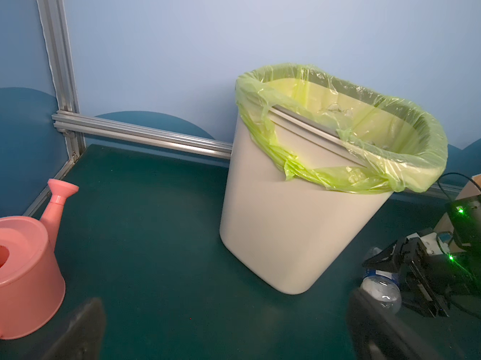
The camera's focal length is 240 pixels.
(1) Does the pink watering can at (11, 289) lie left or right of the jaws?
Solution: Left, as far as I can tell.
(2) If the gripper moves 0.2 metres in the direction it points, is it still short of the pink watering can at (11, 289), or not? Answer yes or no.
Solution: No
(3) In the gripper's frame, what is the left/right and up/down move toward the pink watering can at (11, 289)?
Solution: You'd move 0.223 metres left and 0.137 metres down.
